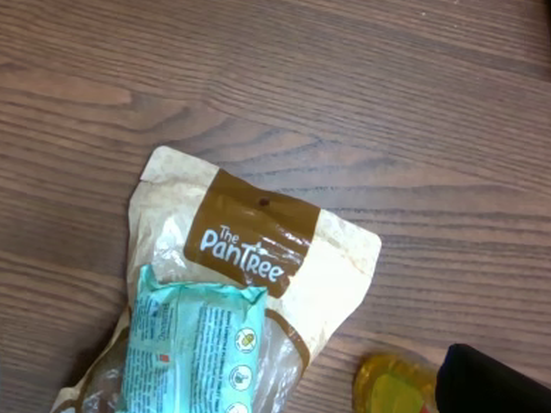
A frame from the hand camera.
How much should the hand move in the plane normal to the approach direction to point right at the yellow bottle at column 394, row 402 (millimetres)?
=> 104 mm to the right, 139 mm down
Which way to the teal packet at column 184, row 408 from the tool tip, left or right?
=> left
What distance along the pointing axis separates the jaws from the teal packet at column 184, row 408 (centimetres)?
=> ~10 cm
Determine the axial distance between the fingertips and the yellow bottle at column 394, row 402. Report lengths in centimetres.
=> ~11 cm
